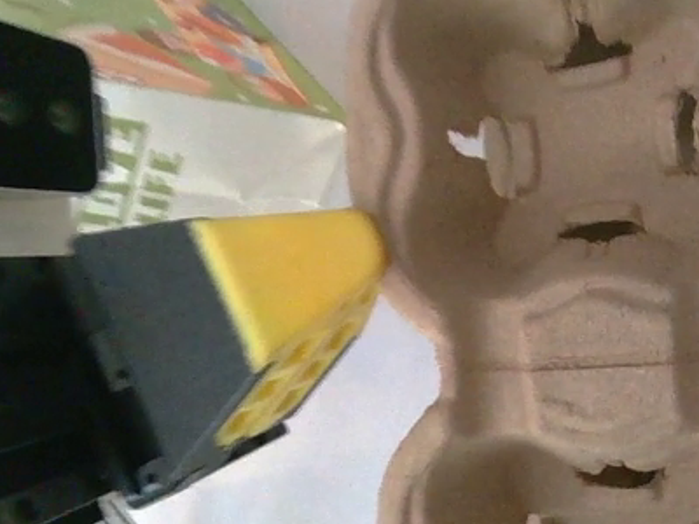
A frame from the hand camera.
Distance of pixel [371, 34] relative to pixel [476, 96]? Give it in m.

0.036 m

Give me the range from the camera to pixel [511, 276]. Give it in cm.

16.4 cm

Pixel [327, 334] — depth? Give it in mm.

158 mm

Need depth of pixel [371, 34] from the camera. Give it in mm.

160 mm

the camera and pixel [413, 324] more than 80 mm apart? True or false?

true

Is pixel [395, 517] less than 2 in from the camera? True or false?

false

